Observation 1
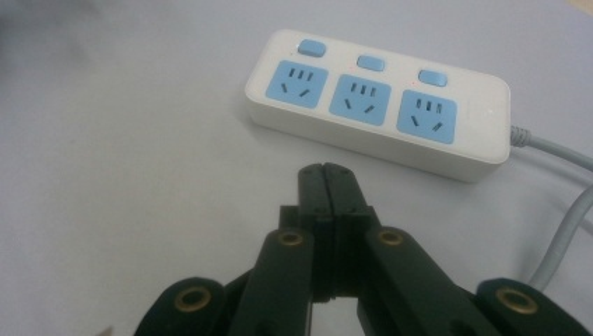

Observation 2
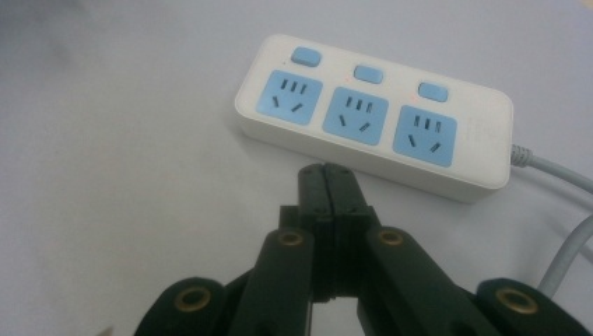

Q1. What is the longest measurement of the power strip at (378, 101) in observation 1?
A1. I'd guess 16.4 centimeters.

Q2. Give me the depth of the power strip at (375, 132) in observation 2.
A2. 17.9 centimeters from the camera.

